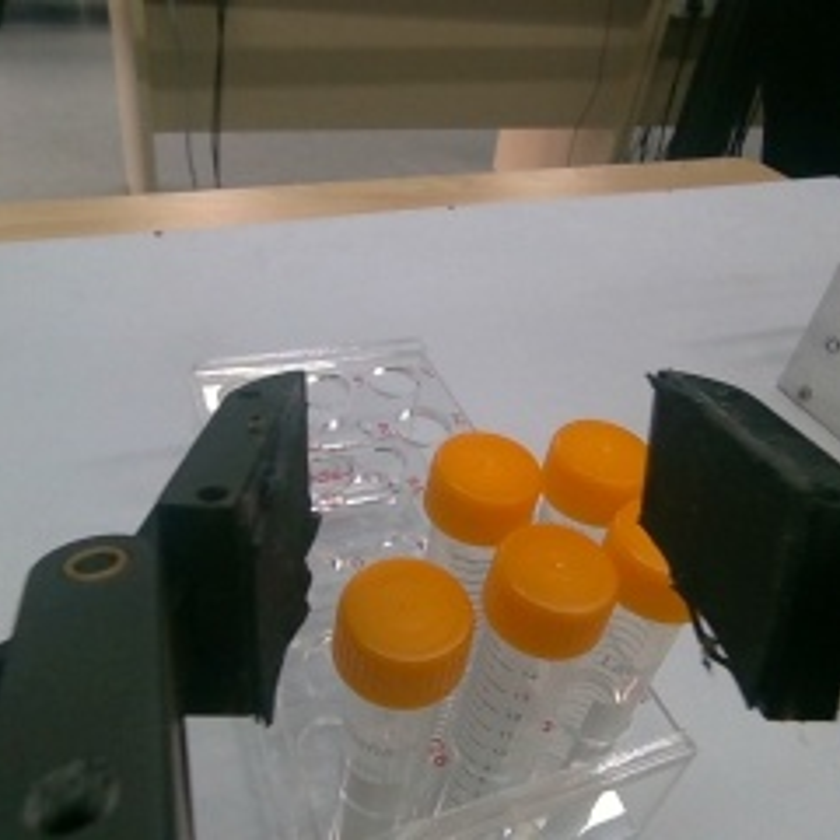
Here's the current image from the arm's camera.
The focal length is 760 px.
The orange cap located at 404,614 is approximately 20 millimetres in width.
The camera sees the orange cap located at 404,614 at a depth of 113 millimetres.
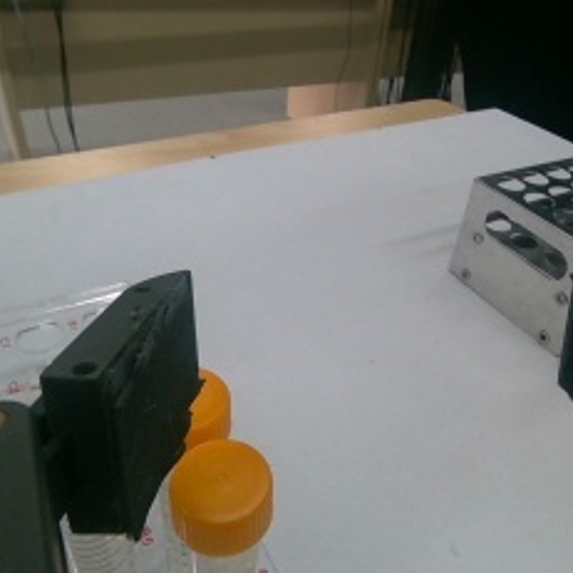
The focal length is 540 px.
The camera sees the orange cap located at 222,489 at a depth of 106 millimetres.
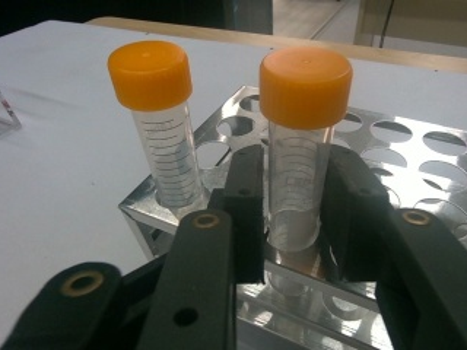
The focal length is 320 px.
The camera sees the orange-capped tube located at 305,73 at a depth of 59 millimetres.
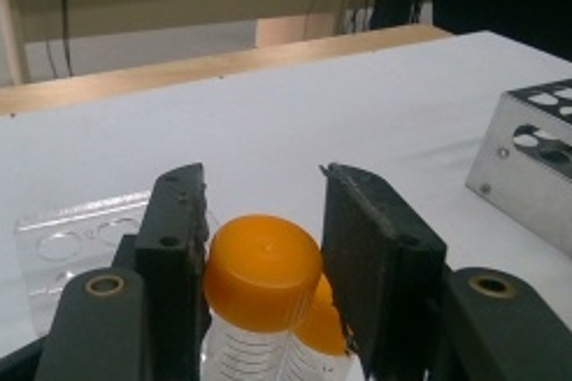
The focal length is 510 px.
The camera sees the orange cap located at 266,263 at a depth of 94 millimetres.
